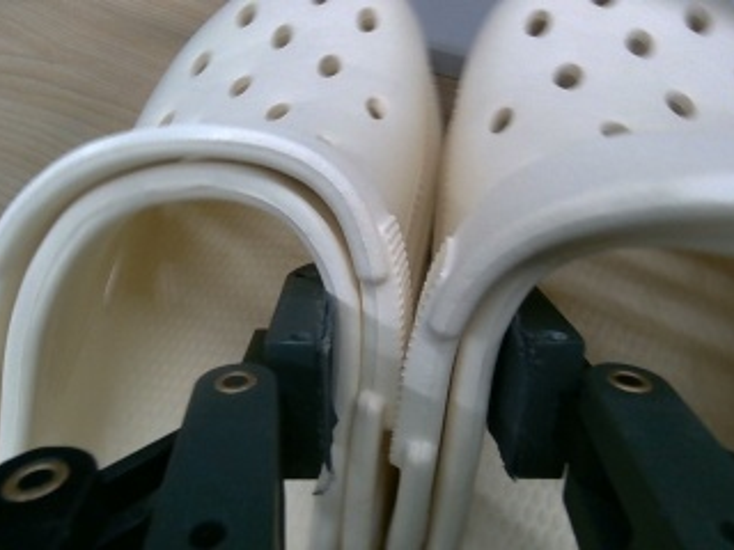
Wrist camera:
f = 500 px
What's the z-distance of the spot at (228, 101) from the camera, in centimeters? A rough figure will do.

12 centimeters

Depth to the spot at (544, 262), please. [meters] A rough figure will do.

0.07 meters

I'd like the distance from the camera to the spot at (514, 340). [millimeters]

75 millimeters

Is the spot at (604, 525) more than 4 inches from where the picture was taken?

No

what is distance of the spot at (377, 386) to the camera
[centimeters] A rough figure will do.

9 centimeters

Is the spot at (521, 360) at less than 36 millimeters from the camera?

No

